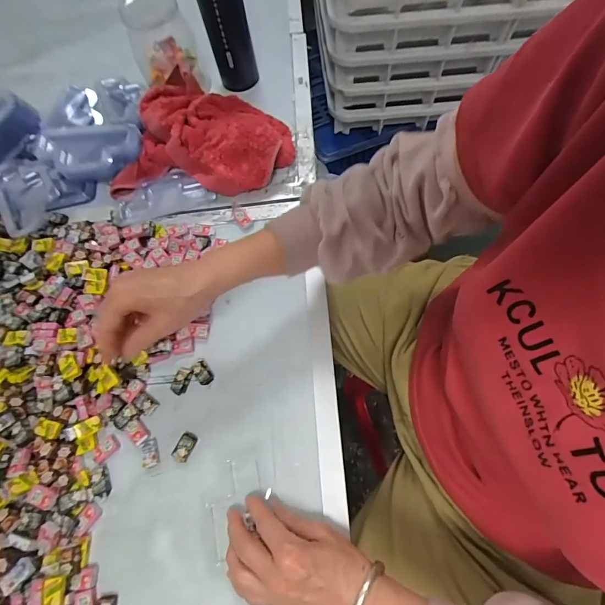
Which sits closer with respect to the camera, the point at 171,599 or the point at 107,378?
the point at 171,599

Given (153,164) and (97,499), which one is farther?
(153,164)

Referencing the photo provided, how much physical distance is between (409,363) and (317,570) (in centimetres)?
23.1

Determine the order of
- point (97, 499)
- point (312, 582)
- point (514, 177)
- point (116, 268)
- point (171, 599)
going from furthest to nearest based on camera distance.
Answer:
point (116, 268) > point (97, 499) > point (171, 599) > point (312, 582) > point (514, 177)

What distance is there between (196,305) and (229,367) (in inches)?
4.68

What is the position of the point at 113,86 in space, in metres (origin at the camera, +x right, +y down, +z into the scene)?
(-0.311, -0.355, 0.604)

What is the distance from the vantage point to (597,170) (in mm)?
172

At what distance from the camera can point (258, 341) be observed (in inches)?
17.00

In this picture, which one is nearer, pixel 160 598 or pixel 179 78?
pixel 160 598

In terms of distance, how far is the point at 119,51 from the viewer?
2.457 feet

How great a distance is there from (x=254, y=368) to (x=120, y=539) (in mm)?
212

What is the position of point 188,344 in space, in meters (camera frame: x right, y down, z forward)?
(-0.134, 0.049, 0.435)

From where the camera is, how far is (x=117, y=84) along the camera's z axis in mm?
603

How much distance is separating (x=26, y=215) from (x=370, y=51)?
62.4 centimetres

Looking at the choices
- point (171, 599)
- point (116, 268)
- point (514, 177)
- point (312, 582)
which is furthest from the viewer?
point (116, 268)

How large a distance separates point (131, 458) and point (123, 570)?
100 millimetres

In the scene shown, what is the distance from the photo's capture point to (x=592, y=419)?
0.200 metres

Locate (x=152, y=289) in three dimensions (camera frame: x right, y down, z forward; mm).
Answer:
(-130, -12, 318)

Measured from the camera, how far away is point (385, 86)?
72.9 centimetres

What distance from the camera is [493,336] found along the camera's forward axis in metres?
0.253

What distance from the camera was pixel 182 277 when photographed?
12.84 inches

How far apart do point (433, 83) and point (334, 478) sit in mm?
750

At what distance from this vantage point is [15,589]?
34.1 centimetres
